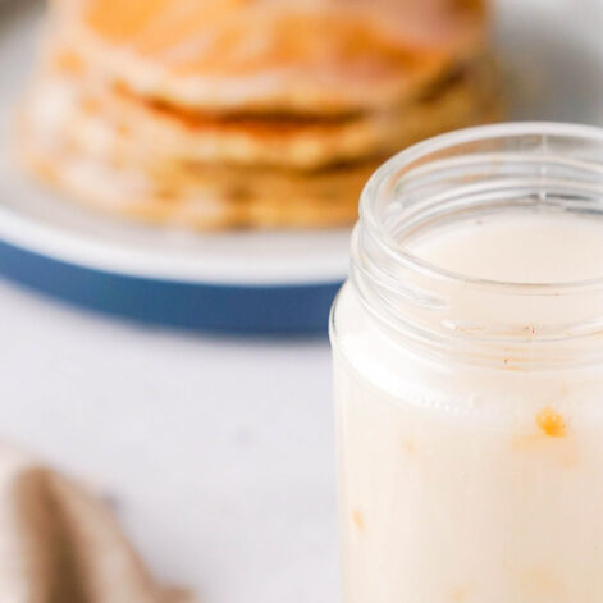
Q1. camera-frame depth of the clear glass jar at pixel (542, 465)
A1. ~38.2 cm

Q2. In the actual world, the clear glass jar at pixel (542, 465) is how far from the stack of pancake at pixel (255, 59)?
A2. ~28.8 cm

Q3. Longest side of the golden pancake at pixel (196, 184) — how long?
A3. ~13.0 cm

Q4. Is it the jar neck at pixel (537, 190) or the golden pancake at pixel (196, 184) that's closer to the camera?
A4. the jar neck

